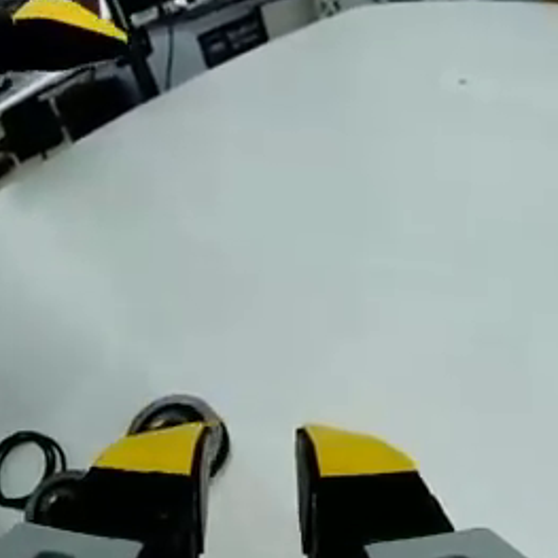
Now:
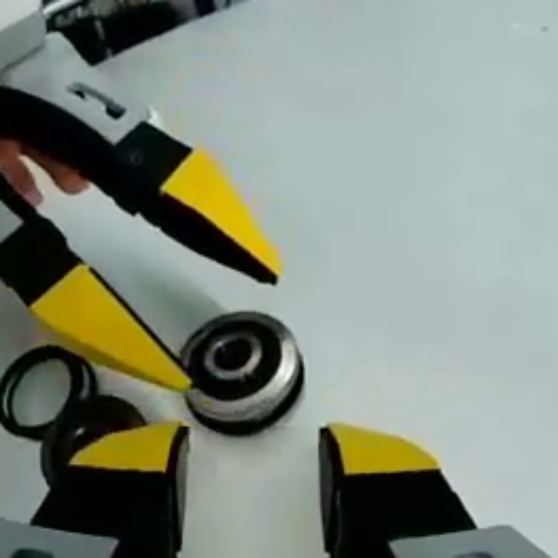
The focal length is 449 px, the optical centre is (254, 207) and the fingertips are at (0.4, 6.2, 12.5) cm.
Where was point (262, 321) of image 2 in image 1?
[192, 404]
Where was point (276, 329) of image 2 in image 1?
[203, 411]
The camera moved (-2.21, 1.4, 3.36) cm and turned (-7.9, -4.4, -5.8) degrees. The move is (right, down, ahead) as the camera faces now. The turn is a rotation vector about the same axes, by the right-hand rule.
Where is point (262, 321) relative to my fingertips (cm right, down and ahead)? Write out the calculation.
Match in image 1: (192, 404)
Lens distortion: too large to triangulate
Estimated depth ≈ 15.2 cm
Right of the camera = (x − centre x) × depth / focal length = (262 − 254) × 15.2 / 449 = 0.3 cm
Down from the camera = (y − centre y) × depth / focal length = (321 − 207) × 15.2 / 449 = 3.9 cm
Offset = (right, down, depth) − fingertips = (0.3, 3.9, 15.2) − (0.4, 6.2, 12.5) = (-0.1, -2.3, 2.7) cm
Would the fingertips close on that exact spot? no
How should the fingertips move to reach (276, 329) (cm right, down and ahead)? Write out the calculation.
Match in image 1: (203, 411)
Lens distortion: too large to triangulate
Estimated depth ≈ 14.8 cm
Right of the camera = (x − centre x) × depth / focal length = (276 − 254) × 14.8 / 449 = 0.7 cm
Down from the camera = (y − centre y) × depth / focal length = (329 − 207) × 14.8 / 449 = 4.0 cm
Offset = (right, down, depth) − fingertips = (0.7, 4.0, 14.8) − (0.4, 6.2, 12.5) = (0.3, -2.2, 2.3) cm
Would the fingertips close on that exact spot? no
